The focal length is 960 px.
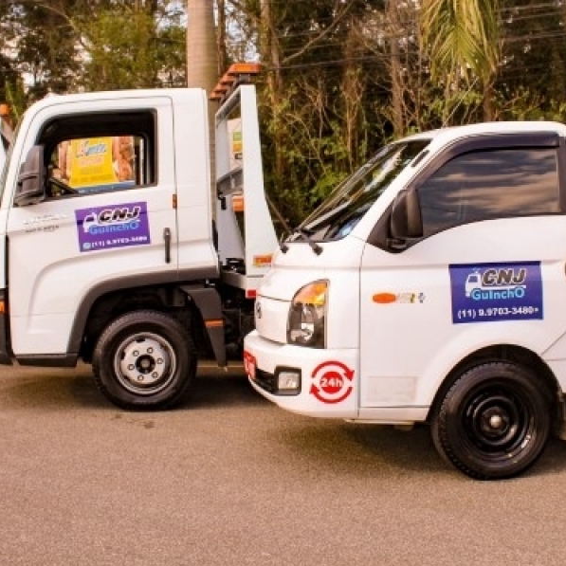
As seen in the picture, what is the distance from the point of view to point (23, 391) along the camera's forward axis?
899 centimetres

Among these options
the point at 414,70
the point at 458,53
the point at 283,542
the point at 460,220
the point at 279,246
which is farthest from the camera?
the point at 414,70

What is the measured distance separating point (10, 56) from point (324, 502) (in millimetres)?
31154

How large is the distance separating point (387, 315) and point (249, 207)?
259cm

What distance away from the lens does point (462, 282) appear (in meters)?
5.66

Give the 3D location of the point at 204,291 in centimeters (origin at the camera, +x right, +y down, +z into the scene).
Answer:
(-65, 7, 797)

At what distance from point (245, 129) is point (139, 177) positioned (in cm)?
97

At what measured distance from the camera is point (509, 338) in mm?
5709

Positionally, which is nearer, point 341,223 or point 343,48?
point 341,223

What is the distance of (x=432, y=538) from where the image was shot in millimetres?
4851

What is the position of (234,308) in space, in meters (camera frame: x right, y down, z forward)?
(-0.41, 0.22, 8.27)

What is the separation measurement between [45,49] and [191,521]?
3044 centimetres

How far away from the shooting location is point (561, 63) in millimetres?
27090

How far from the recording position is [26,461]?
6426mm

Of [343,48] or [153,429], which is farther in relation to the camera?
[343,48]

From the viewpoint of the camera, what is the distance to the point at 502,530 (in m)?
4.95

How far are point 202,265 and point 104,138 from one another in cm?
164

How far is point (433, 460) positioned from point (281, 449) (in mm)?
1038

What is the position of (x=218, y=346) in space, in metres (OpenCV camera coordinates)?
(-0.53, 0.52, 7.98)

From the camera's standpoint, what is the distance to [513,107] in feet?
77.1

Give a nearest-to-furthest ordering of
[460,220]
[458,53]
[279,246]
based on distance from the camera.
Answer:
[460,220] → [279,246] → [458,53]

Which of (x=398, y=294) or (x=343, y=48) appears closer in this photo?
(x=398, y=294)

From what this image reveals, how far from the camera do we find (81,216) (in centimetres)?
772
